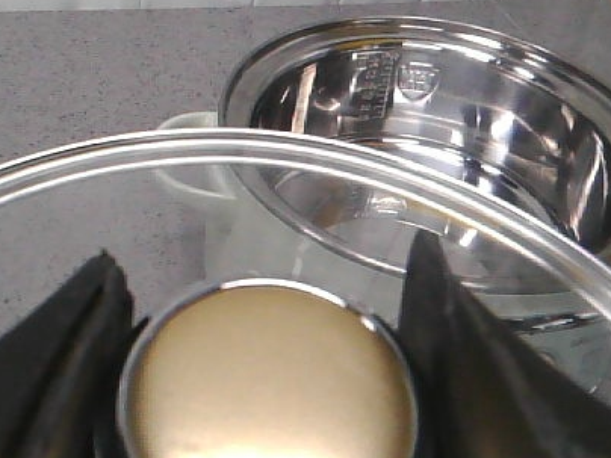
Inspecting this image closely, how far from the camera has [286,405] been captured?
9.7 cm

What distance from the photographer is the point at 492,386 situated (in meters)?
0.090

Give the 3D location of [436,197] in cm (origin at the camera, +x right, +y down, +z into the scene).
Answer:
(3.8, -0.9, 21.6)

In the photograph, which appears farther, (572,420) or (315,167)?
(315,167)

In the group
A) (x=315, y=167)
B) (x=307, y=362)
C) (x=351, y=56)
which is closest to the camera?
(x=307, y=362)

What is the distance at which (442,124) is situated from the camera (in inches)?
19.87

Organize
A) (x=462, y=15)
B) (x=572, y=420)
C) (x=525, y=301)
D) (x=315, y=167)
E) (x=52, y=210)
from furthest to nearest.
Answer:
(x=462, y=15) → (x=52, y=210) → (x=525, y=301) → (x=315, y=167) → (x=572, y=420)

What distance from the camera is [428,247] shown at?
0.122 m

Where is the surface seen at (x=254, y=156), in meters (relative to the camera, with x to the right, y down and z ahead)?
(-0.016, -0.023, 0.237)

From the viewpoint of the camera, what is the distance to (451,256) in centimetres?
29.9

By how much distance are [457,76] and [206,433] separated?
1.405 ft

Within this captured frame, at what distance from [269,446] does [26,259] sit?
418 mm

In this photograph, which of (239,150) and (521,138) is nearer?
(239,150)

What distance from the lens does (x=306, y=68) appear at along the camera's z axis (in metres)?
0.446

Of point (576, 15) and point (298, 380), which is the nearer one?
point (298, 380)

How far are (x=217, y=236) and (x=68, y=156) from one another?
0.171 metres

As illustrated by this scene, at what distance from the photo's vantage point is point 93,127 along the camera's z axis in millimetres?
580

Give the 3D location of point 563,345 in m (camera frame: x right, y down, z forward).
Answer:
(0.104, 0.046, 0.311)

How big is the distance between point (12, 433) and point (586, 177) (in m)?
0.404

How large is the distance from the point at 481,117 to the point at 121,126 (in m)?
0.281

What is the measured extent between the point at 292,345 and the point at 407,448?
0.064ft

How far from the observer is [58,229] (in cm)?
49.5

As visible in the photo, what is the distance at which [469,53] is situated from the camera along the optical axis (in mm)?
479
